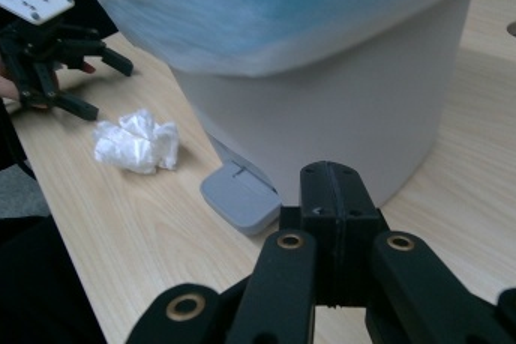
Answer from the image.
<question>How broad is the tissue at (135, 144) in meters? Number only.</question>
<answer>0.056</answer>
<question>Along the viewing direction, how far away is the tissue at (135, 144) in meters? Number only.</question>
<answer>0.299</answer>
